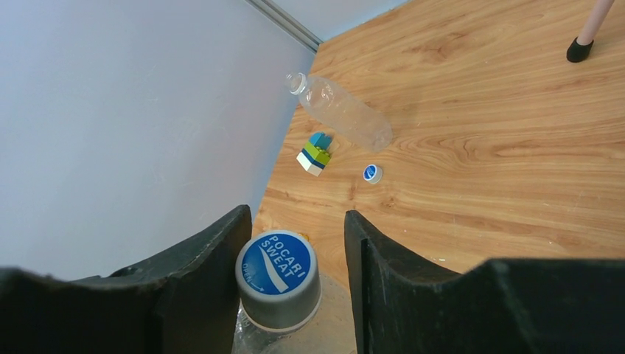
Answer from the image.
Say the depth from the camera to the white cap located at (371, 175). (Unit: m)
Looks like 0.526 m.
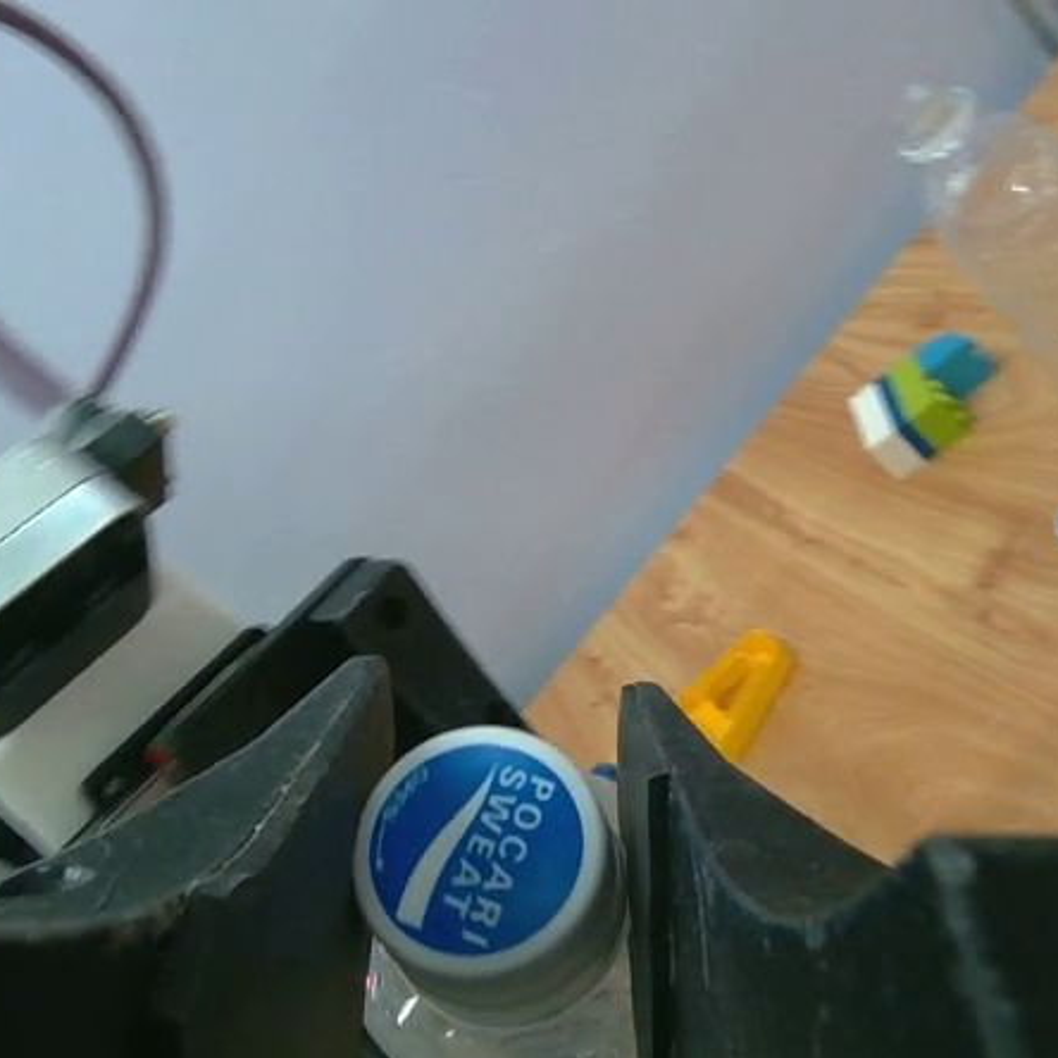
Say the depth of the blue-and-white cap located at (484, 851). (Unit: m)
Looks like 0.110 m.
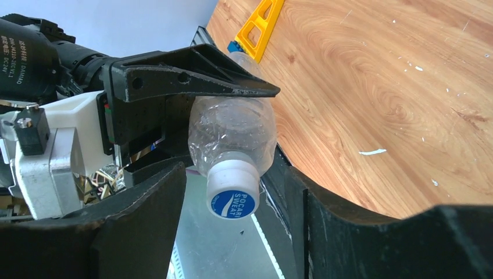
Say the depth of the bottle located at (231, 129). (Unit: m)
Looks like 0.160 m.
